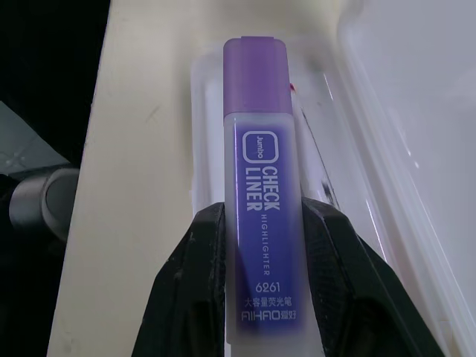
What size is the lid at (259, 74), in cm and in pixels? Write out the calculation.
Real span ≈ 2.3 cm
Endpoints: (224, 76), (287, 74)
Span in the image = √((287 - 224)² + (76 - 74)²) = 63 px
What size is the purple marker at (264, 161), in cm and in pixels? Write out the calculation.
Real span ≈ 10.2 cm
Endpoints: (263, 37), (267, 339)
Span in the image = √((267 - 263)² + (339 - 37)²) = 302 px
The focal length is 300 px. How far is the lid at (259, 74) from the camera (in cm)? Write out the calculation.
Distance from the camera = focal length × real span / span in the image = 300 × 2.3 / 63 = 11.0 cm
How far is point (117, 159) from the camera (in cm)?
17.9
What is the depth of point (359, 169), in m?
0.158
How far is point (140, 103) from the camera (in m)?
0.198
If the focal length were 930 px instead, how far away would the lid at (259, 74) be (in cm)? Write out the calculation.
Distance from the camera = focal length × real span / span in the image = 930 × 2.3 / 63 = 34.0 cm
